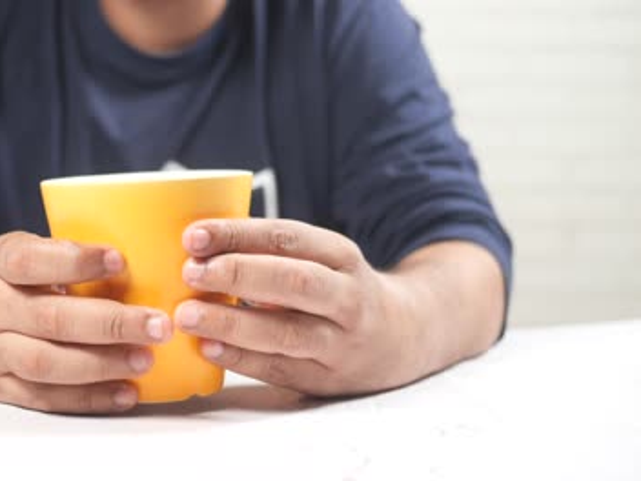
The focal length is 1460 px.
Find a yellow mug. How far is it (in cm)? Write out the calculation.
Location: (150, 252)
Edges: (128, 173), (190, 396)
Size in the image = sqrt((190 - 128)^2 + (396 - 173)^2) = 231 px
Actual size ≈ 10.3 cm
Depth = focal length * actual size / size in the image = 1460 * 10.3 / 231 = 65.1 cm
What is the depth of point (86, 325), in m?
0.651
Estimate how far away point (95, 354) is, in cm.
66.5
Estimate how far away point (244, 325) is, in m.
0.661
